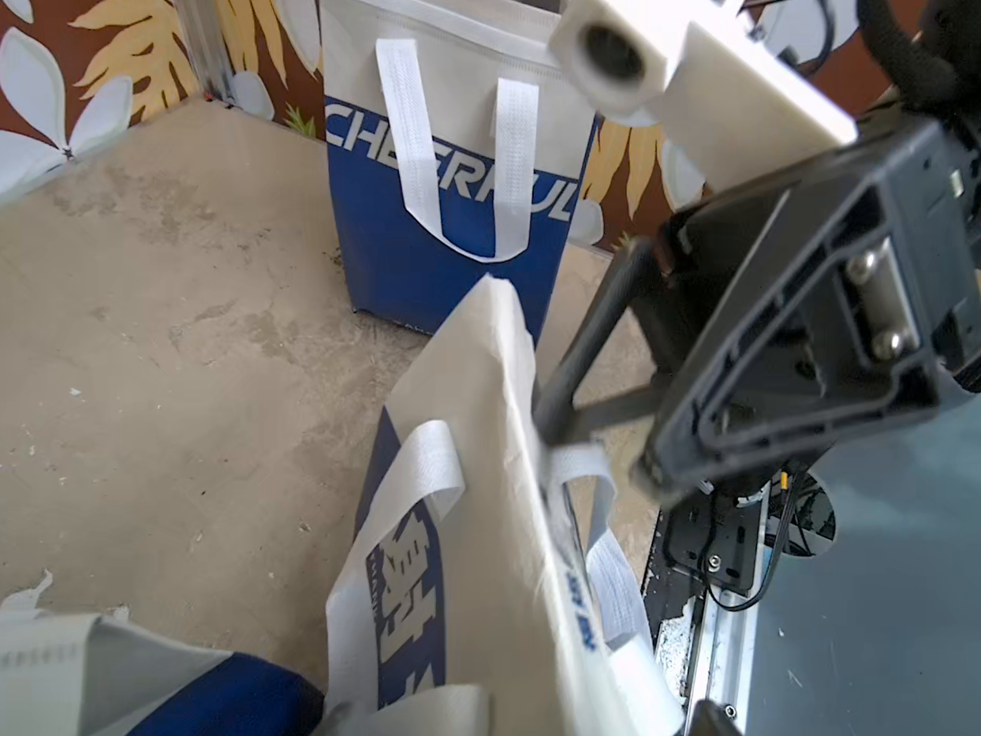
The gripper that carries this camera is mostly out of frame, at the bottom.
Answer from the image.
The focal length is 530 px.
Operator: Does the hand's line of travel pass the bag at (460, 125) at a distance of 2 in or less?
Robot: no
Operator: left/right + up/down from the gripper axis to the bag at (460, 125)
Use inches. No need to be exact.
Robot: 2 in left; 4 in up
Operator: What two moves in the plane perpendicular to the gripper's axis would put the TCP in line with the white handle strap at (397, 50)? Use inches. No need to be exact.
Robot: 3 in left; 5 in up
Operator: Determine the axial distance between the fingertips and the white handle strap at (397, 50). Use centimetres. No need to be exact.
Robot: 34 cm
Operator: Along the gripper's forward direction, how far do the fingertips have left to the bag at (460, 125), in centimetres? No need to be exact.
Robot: 35 cm
